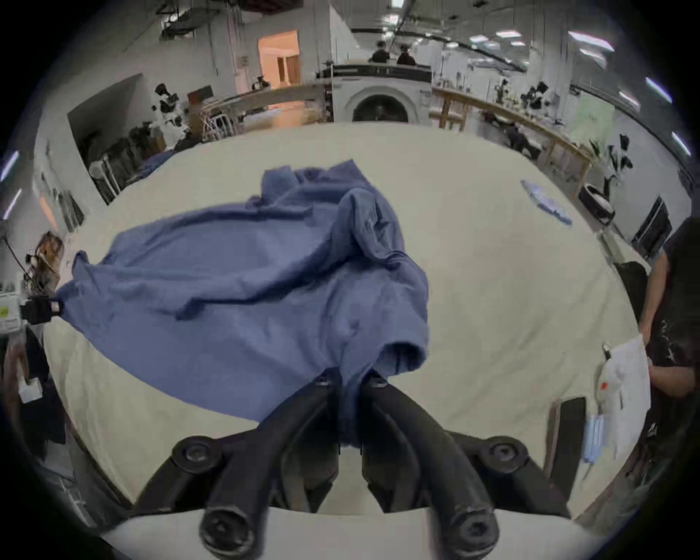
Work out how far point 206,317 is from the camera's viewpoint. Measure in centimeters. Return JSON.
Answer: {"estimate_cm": 17}
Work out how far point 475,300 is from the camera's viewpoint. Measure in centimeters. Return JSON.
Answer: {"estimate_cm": 21}
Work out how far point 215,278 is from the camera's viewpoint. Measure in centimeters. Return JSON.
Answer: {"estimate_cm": 22}
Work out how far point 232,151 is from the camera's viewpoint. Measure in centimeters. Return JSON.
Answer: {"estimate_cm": 54}
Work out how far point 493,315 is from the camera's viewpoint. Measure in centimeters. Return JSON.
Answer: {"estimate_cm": 20}
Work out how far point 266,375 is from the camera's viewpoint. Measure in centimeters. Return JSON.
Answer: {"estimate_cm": 14}
